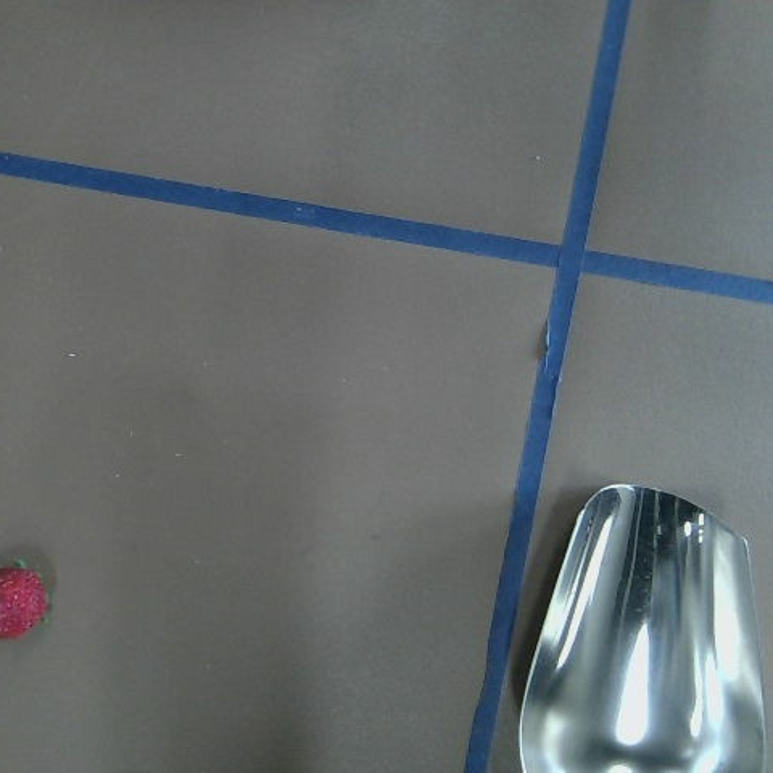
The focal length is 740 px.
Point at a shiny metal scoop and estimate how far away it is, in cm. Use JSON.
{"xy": [644, 680], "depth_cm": 31.3}
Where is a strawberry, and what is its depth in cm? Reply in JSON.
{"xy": [7, 596], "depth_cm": 32.1}
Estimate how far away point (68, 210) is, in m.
0.34
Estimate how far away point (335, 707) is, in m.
0.34
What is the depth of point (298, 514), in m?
0.34
